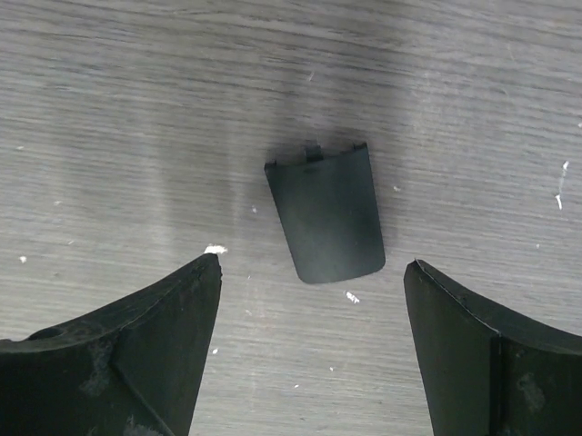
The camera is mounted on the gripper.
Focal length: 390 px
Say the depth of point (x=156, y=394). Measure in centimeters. 9.2 cm
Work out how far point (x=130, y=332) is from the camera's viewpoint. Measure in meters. 0.079 m
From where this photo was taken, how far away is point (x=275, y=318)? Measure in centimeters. 18.8 cm
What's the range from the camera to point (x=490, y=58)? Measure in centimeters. 12.5 cm
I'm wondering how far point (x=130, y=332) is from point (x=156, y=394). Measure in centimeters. 2.2 cm
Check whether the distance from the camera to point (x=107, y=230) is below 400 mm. Yep
